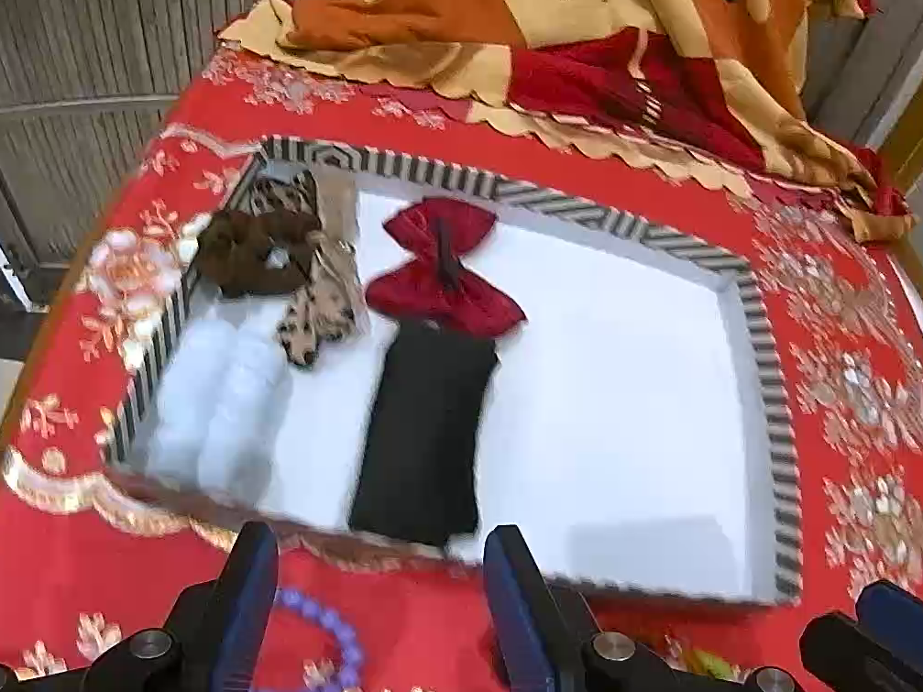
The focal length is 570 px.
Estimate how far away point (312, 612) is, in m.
0.223
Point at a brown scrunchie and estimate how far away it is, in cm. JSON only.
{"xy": [235, 247], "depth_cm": 27.3}
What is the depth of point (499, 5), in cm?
41.8
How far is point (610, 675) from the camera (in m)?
0.071
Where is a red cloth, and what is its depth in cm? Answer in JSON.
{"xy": [71, 569], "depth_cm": 22.5}
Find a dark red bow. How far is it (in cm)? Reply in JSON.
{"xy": [438, 230], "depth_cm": 31.0}
